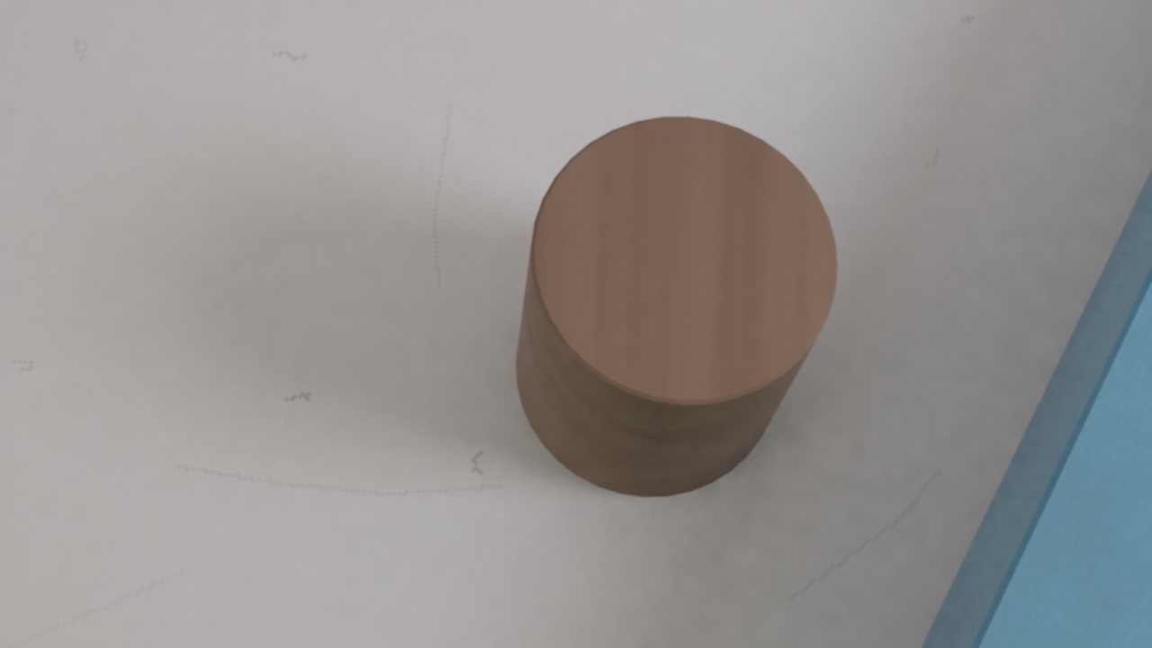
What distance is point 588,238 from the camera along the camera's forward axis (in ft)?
0.930

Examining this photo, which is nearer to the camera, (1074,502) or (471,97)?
(1074,502)

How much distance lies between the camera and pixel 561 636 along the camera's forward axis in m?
0.317

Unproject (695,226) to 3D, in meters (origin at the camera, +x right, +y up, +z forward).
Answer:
(0.016, 0.013, 0.285)

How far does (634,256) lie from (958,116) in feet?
0.302

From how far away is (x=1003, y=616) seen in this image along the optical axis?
10.76 inches

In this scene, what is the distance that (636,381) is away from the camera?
277 mm

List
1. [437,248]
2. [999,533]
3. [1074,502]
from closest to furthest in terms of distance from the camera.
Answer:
[1074,502] → [999,533] → [437,248]

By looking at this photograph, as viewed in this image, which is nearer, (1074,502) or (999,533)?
(1074,502)

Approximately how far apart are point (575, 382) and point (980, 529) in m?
0.077

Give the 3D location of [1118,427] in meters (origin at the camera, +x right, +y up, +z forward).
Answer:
(0.074, -0.014, 0.283)

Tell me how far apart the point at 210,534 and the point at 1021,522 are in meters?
0.122

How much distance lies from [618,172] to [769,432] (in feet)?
0.207

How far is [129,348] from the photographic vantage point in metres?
0.328

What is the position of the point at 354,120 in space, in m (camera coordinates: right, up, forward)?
(-0.037, 0.034, 0.343)

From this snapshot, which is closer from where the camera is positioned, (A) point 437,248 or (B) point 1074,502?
(B) point 1074,502

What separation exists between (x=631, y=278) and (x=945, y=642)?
0.232ft

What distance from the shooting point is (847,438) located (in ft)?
1.086

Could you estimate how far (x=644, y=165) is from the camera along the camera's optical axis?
0.944 feet

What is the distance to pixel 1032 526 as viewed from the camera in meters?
0.278

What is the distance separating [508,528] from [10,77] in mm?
112

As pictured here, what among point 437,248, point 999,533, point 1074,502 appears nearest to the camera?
point 1074,502

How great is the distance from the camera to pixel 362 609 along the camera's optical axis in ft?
1.039
